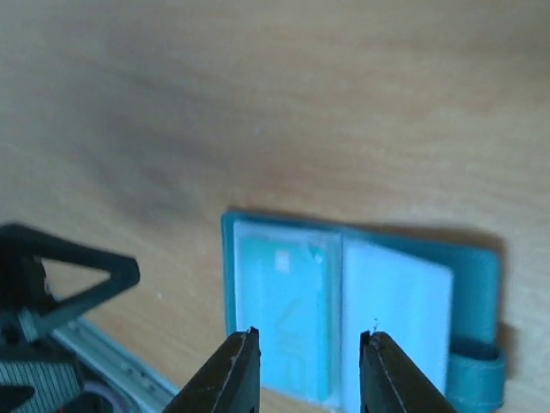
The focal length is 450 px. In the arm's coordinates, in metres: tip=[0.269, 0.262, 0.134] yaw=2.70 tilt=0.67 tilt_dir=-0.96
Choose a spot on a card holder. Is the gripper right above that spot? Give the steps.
Card holder: at (313, 284)
Going straight down, the gripper lands at: (470, 242)
Gap right in the picture ~ -0.076 m
Gap up in the picture ~ -0.031 m
Picture right, in the arm's axes = (cos(yaw), sin(yaw)) = (cos(2.70), sin(2.70)) = (-0.904, 0.427)
Picture up, in the arm's axes = (-sin(yaw), cos(yaw)) = (-0.427, -0.904)
Move = gap right * picture right + gap up * picture up = -0.076 * (-0.904, 0.427) + (-0.031) * (-0.427, -0.904) = (0.082, -0.004) m
Goal = tip + move = (0.269, 0.262) + (0.082, -0.004) = (0.351, 0.258) m
Distance to move = sqrt(0.082**2 + (-0.004)**2) = 0.082 m
Lined up (within 0.02 m)? 0.082 >= 0.02, so no
